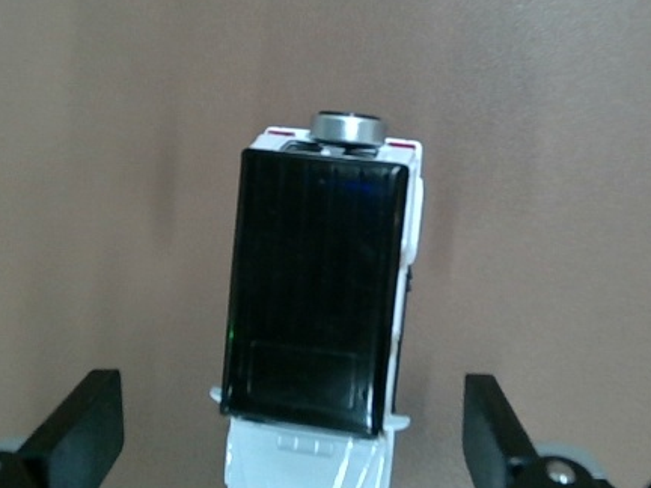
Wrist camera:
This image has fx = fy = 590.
Q1. Give me the in-plane correction for aiming the gripper at the white jeep toy at pixel (314, 323). Give it in millimeters.
A1. You point straight at the white jeep toy at pixel (314, 323) after moving 5 mm right and 29 mm up.

